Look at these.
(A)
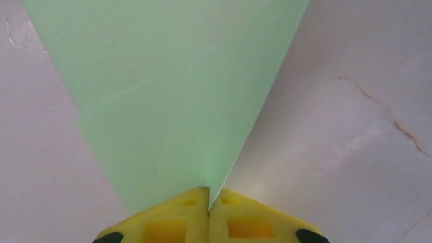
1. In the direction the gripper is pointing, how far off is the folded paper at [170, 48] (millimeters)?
The folded paper at [170, 48]: 22 mm.
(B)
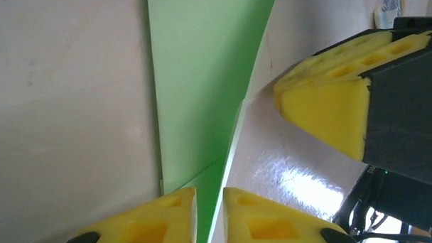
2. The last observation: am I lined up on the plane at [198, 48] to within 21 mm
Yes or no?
no
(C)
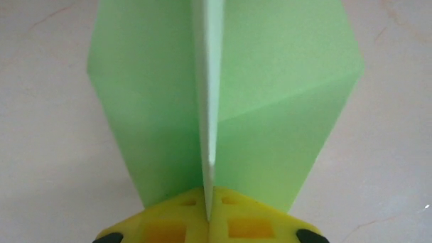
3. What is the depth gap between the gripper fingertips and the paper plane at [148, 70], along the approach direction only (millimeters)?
Approximately 26 mm.
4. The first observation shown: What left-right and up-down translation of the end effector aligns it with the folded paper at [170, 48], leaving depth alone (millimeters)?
That's 13 mm left and 46 mm up.
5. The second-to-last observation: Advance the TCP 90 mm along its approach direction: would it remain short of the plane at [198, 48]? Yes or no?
no
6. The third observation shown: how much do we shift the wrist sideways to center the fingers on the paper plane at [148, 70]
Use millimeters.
22 mm left.
